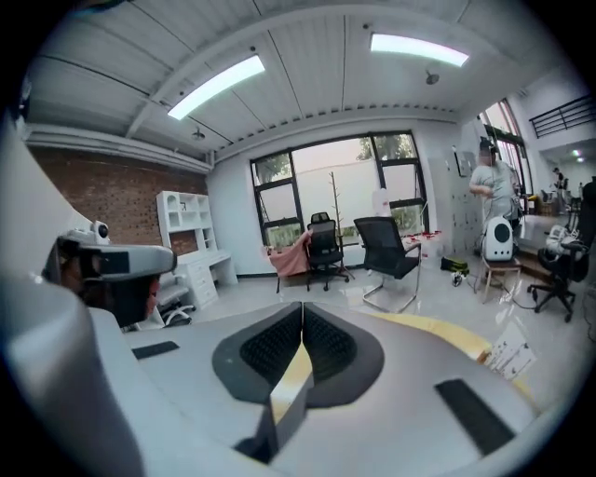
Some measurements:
what is distance of the surface at (423,224) to the camera
(Unit: meters) Just the number.
=> 2.37
What distance is the surface at (197,280) from the camera at? (Unit: meters) Just the number.
=> 1.85
2 m — is the surface at (385,261) closer than that to the camera? Yes or no?
=> yes
Is the surface at (370,171) nearer to the camera than the surface at (287,263), or the other way round?
=> surface at (287,263)
What's the range from the camera to the surface at (428,211)? (Unit: meters) Just the number.
=> 2.24
please estimate depth for the surface at (377,308)
(Unit: meters) Just the number.
=> 1.35
Find the distance between the surface at (370,171) and the surface at (423,224). (Unit: meters) Just the number.
=> 1.55
